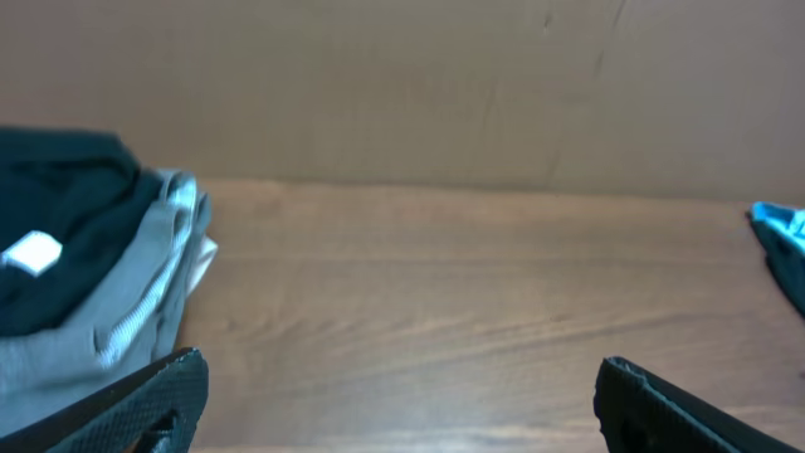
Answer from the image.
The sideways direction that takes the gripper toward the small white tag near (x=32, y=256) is left.
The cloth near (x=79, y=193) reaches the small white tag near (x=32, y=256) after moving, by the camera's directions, 1.5 cm to the left, 5.0 cm down and 2.7 cm back.
